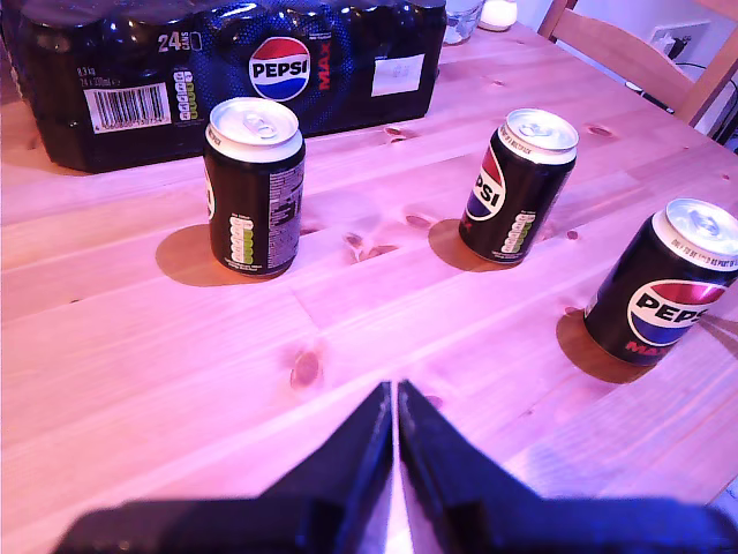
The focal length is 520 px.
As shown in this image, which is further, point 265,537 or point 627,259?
point 627,259

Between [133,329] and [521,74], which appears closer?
[133,329]

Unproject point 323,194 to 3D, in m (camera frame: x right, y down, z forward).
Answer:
(-0.049, -0.082, 0.478)

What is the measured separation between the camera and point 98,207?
16.41 inches

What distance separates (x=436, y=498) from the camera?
0.08 meters

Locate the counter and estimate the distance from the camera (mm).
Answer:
[381, 313], 391 mm

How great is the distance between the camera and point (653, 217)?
0.34m

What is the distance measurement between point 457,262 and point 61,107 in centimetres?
33.2

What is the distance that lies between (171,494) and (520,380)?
0.769 ft

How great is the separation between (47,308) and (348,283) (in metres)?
0.20

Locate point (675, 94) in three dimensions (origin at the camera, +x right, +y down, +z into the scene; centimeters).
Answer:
(44.7, -28.4, 78.6)

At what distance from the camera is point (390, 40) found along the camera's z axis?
20.15 inches

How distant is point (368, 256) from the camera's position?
431mm

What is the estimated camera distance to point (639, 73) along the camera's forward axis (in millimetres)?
823

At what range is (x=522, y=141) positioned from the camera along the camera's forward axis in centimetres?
37.6

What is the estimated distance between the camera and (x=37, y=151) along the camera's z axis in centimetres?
44.9

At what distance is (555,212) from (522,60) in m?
0.36

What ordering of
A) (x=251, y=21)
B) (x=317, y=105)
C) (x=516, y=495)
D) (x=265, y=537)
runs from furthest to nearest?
(x=317, y=105) > (x=251, y=21) > (x=516, y=495) > (x=265, y=537)
